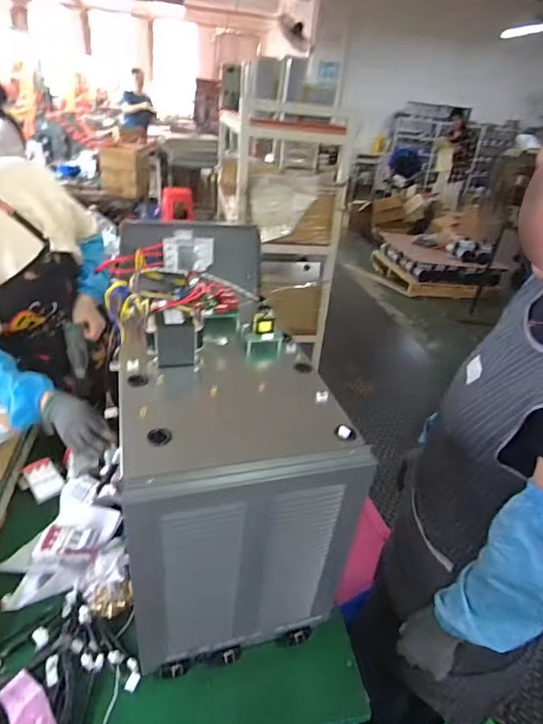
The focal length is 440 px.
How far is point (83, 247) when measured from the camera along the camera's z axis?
1163mm

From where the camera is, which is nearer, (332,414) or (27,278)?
(332,414)

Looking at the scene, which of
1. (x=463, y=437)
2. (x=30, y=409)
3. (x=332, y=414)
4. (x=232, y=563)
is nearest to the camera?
(x=232, y=563)

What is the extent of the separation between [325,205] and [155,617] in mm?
2209

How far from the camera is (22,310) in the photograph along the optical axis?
1.02 m

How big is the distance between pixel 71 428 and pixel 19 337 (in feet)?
1.19

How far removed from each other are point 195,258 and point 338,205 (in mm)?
1422

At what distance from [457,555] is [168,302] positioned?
0.65 metres

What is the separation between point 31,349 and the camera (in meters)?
1.15

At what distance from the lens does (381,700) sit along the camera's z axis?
1.02 metres

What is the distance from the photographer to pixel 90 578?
2.596 feet

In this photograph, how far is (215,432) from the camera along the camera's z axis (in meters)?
0.69

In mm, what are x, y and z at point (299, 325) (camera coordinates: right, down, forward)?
(158, -207, 2476)

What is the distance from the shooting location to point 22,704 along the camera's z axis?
24.87 inches

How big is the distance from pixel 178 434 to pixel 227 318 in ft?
0.81

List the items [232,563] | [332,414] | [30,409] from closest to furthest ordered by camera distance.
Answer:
[232,563] < [332,414] < [30,409]

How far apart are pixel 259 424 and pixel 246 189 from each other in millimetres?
1622

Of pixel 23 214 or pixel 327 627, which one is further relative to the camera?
pixel 23 214

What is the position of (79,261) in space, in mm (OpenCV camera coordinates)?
(-504, -264, 1145)

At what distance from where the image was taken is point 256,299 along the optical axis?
917 mm

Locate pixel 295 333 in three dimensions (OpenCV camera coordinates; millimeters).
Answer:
(141, -168, 2520)

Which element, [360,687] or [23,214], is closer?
[360,687]

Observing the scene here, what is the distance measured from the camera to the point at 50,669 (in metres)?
0.68
